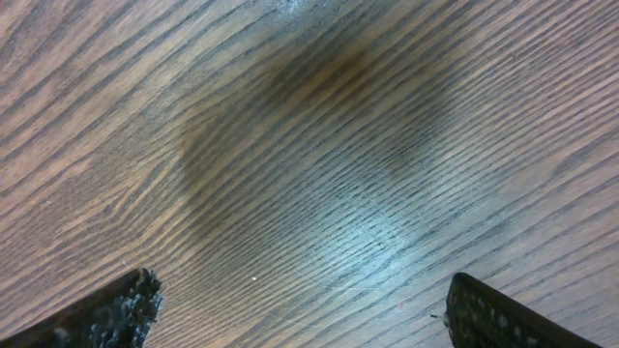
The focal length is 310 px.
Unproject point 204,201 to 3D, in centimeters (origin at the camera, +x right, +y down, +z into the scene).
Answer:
(-4.4, 1.3, 13.7)

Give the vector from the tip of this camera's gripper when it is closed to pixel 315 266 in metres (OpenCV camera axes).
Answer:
(0.005, 0.009, 0.054)

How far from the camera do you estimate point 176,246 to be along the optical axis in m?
0.147

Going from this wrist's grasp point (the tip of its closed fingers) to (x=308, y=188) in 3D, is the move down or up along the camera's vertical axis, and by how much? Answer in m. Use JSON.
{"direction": "up", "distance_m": 0.028}

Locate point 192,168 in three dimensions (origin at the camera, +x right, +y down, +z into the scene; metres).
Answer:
(-0.047, -0.002, 0.131)

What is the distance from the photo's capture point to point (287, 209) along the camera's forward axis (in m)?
0.137

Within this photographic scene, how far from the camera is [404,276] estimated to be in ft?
0.490

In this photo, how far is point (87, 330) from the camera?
6.3cm

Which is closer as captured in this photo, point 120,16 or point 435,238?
point 120,16

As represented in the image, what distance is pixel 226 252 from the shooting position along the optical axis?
0.483ft

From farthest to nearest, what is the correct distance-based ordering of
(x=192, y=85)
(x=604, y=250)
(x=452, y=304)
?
(x=604, y=250) → (x=192, y=85) → (x=452, y=304)

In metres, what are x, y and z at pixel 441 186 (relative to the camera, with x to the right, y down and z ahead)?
(0.056, 0.005, 0.130)

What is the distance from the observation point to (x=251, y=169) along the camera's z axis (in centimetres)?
13.0

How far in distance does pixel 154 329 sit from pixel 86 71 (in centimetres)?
13.4

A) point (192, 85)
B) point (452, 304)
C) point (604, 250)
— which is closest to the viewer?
point (452, 304)

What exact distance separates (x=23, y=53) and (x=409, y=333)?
21.0cm

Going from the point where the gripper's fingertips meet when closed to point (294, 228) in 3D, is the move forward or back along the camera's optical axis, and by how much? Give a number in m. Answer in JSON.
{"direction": "forward", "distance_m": 0.046}

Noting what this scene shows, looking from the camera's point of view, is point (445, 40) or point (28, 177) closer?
point (445, 40)

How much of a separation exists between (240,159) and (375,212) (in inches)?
2.43

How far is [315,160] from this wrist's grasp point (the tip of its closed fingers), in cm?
5.1

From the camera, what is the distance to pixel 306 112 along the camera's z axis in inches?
4.71

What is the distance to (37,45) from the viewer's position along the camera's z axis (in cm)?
11.3

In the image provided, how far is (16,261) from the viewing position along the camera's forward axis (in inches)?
6.06

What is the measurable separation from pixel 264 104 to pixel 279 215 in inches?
1.90

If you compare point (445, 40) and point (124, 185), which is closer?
point (445, 40)

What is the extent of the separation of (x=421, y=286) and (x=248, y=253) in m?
0.085

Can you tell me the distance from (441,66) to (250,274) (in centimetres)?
12.2
